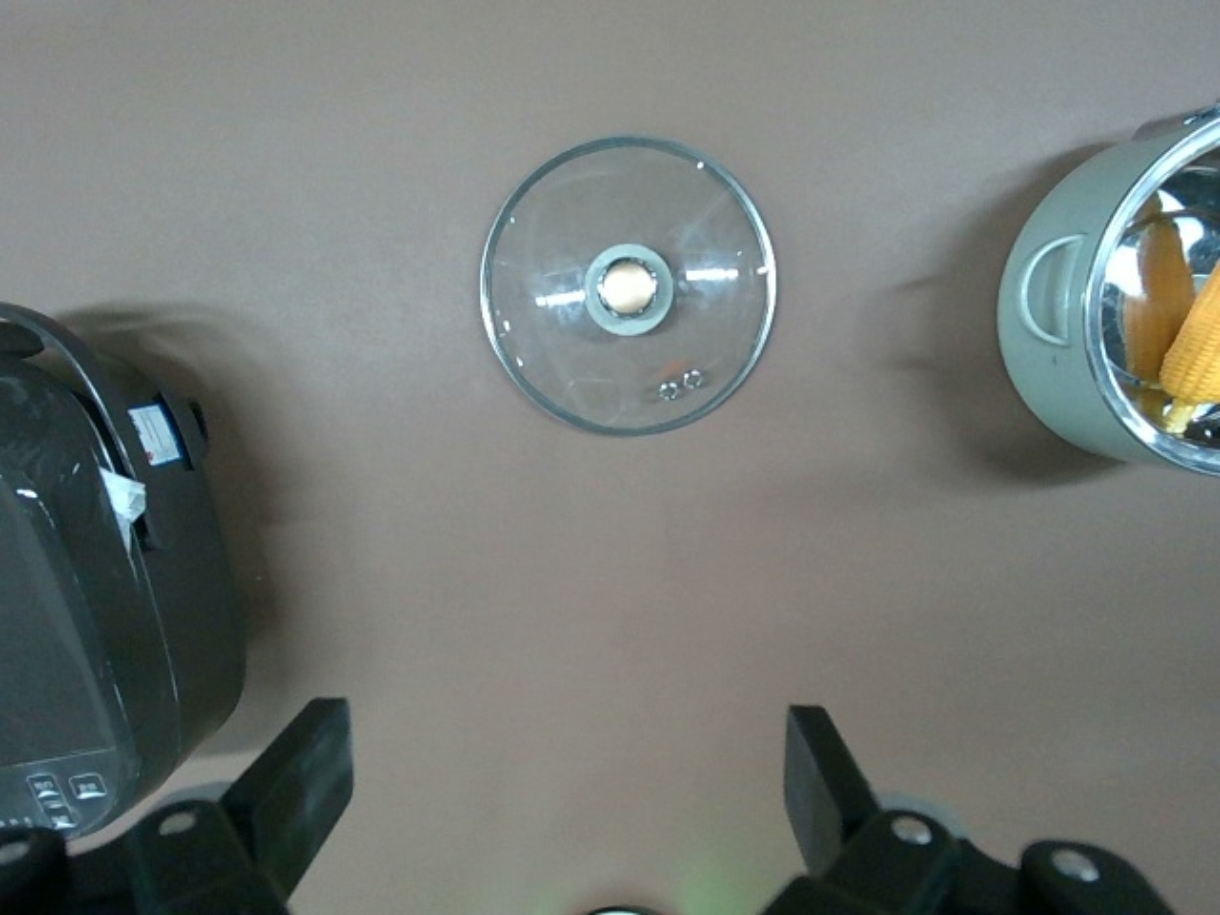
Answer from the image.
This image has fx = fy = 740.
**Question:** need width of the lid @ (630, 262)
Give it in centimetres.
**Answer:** 23.9 cm

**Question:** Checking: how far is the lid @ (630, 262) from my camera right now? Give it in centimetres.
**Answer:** 57.6 cm

